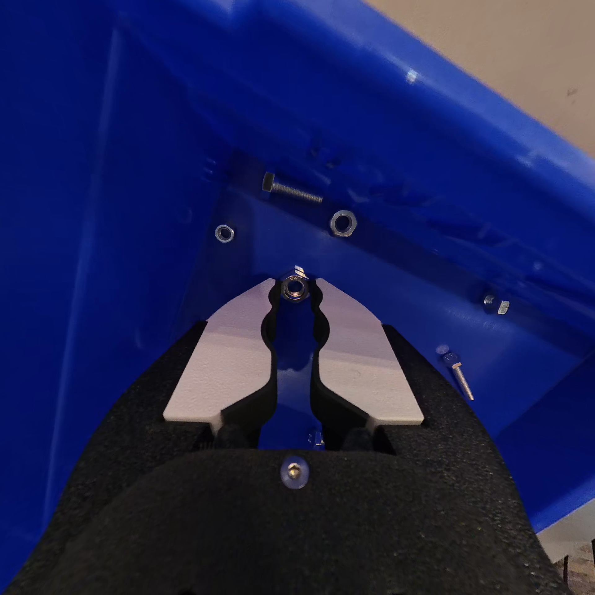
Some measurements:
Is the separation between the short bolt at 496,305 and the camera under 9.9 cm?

no

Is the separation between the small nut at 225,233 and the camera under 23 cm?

yes

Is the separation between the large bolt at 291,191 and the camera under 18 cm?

yes

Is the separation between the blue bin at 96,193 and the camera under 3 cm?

no

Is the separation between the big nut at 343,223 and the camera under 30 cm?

yes

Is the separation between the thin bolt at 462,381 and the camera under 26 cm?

yes

